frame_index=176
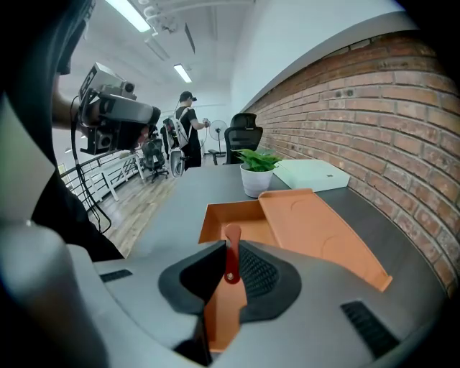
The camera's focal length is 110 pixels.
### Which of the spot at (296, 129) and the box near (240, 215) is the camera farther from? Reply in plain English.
Probably the spot at (296, 129).

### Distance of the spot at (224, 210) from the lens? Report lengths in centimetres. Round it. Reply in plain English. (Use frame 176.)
Somewhere near 25 cm.

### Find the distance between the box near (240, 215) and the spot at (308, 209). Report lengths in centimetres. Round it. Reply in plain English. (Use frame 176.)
It comes to 15 cm.

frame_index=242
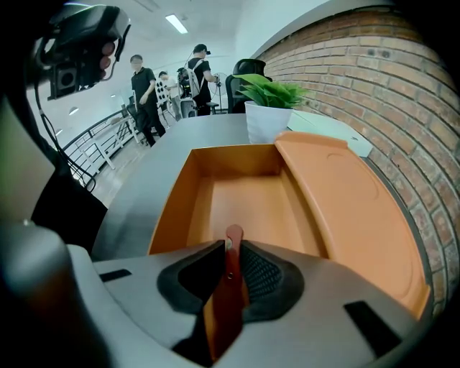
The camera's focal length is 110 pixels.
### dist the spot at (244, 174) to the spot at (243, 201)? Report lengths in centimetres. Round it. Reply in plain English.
It's about 5 cm.

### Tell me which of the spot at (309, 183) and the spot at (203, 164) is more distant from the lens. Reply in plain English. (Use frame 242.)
I'd go with the spot at (203, 164).

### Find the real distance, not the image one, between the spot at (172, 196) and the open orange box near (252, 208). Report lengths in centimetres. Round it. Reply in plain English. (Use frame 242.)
It comes to 10 cm.

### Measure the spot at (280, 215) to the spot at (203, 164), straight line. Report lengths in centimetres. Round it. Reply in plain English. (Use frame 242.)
I get 13 cm.

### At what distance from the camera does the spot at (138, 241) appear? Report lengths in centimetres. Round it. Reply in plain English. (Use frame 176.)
About 20 cm.

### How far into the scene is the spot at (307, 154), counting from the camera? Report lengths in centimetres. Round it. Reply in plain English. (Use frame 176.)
Its depth is about 66 cm.

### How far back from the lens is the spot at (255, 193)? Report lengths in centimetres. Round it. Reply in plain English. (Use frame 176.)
Maybe 35 cm.

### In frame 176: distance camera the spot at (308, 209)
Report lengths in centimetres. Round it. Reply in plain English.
Close to 19 cm.

